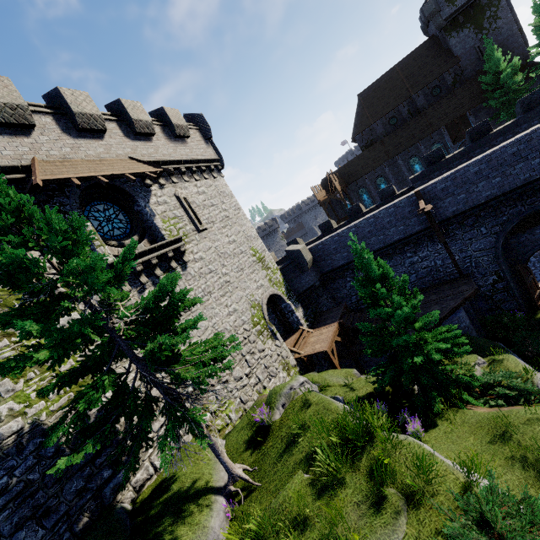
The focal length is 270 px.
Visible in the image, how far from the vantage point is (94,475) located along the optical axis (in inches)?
305

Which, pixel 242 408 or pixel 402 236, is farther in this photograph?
pixel 402 236

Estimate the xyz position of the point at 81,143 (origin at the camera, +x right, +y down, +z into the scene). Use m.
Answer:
(-8.28, -5.58, 11.86)

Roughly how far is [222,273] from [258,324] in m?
3.84

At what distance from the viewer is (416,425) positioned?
9.34m

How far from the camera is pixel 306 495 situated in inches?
244

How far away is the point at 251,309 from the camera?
16.7 meters

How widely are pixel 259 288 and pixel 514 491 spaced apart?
13.9 m

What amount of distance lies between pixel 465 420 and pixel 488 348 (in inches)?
240

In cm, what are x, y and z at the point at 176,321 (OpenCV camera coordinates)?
(-248, 136, 717)

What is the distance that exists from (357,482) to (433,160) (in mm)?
22396

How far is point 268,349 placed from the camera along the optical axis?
16.2 metres

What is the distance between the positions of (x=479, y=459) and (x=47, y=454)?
39.6 feet

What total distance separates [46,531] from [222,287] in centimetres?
1079

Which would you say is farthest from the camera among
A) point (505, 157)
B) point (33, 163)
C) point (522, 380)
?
point (505, 157)

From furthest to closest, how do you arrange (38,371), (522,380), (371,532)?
(522,380) > (38,371) > (371,532)

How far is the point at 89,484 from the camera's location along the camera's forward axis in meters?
7.53

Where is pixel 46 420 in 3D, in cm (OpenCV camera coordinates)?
(-652, 440, 789)

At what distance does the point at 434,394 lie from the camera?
34.2 feet

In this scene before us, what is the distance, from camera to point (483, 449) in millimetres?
8023

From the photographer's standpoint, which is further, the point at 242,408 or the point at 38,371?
the point at 242,408

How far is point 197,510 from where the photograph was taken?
6973 millimetres

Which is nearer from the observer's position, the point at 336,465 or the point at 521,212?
the point at 336,465
